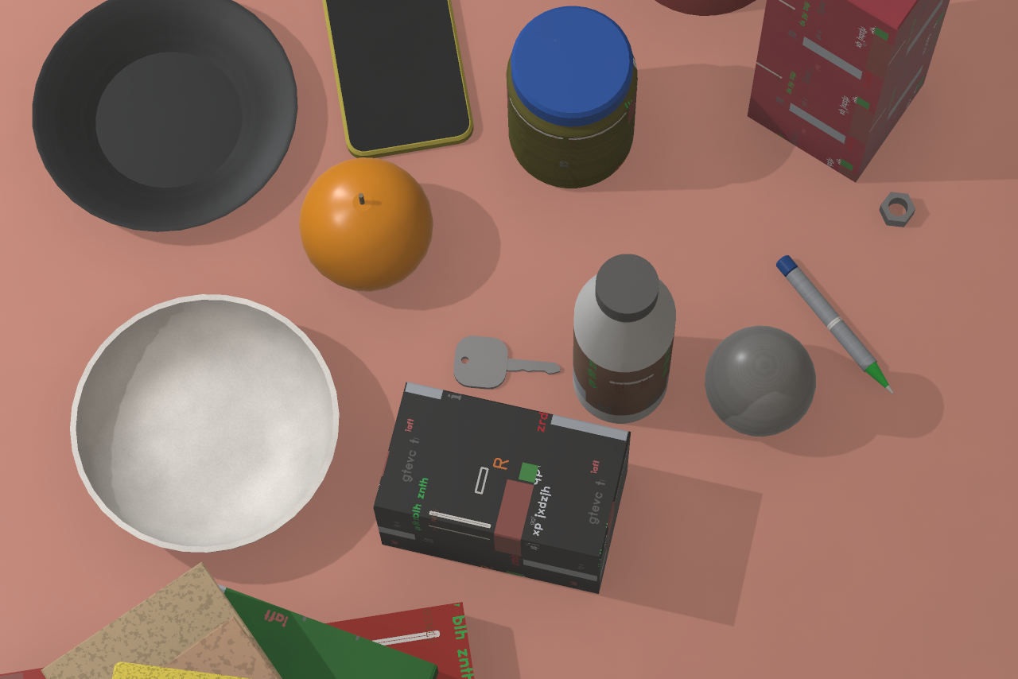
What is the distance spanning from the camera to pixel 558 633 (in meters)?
1.429

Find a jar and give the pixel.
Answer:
[571, 97]

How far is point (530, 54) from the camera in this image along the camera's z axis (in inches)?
55.98

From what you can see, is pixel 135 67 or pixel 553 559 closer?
pixel 553 559

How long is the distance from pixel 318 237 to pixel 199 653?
0.254 meters

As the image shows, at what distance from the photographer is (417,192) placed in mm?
1451

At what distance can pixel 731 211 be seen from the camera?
4.917 feet

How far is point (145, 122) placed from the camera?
1516 mm

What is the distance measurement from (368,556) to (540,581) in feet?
0.292

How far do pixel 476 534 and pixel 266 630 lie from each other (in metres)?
0.114

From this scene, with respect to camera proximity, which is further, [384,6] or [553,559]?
[384,6]

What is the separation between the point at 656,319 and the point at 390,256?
161mm

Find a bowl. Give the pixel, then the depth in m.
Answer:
(204, 423), 1.462 m

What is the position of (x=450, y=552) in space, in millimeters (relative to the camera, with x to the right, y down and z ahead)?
(-30, 108, 1426)

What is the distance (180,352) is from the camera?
1.467 meters

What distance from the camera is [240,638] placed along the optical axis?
4.222 ft

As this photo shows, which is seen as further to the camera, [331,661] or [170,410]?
[170,410]

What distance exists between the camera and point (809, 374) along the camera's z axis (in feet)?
4.669

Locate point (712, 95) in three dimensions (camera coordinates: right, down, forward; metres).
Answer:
(0.110, -0.132, 1.520)
